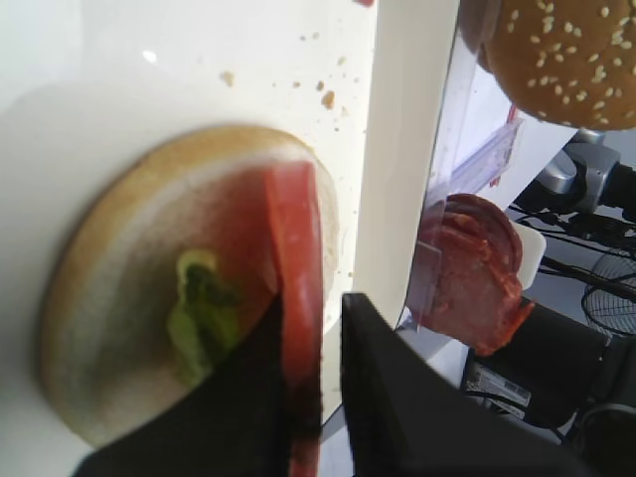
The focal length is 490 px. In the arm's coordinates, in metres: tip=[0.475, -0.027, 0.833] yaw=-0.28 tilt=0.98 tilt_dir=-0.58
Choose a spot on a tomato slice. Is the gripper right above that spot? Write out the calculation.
Tomato slice: pixel (295, 269)
Going straight down, the gripper lands at: (209, 267)
Error right in the image ≈ -0.011 m, ignoring height (the point only appears right of the landing spot because of the viewpoint)
Error up in the image ≈ 0.028 m
Image right, in the arm's axes = (cos(yaw), sin(yaw)) = (cos(-0.28), sin(-0.28)) = (0.961, -0.276)
Image up, in the arm's axes = (-sin(yaw), cos(yaw)) = (0.276, 0.961)
Move = error right · image right + error up · image up = -0.011 · (0.961, -0.276) + 0.028 · (0.276, 0.961) = (-0.003, 0.030) m
Goal = tip + move = (0.475, -0.027) + (-0.003, 0.030) = (0.472, 0.003) m
Distance to move = √((-0.003)² + 0.030²) = 0.030 m
Lined up (within 0.02 m)? 0.030 ≥ 0.02, so no
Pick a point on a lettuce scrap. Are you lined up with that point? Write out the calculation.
Lettuce scrap: pixel (204, 318)
Going straight down, the gripper lands at: (209, 267)
Error right in the image ≈ -0.018 m
Error up in the image ≈ 0.005 m, ignoring height (the point only appears below the landing spot because of the viewpoint)
Image right, in the arm's axes = (cos(yaw), sin(yaw)) = (cos(-0.28), sin(-0.28)) = (0.961, -0.276)
Image up, in the arm's axes = (-sin(yaw), cos(yaw)) = (0.276, 0.961)
Move = error right · image right + error up · image up = -0.018 · (0.961, -0.276) + 0.005 · (0.276, 0.961) = (-0.016, 0.010) m
Goal = tip + move = (0.475, -0.027) + (-0.016, 0.010) = (0.459, -0.017) m
Distance to move = √((-0.016)² + 0.010²) = 0.019 m
Lined up (within 0.02 m)? 0.019 < 0.02, so yes
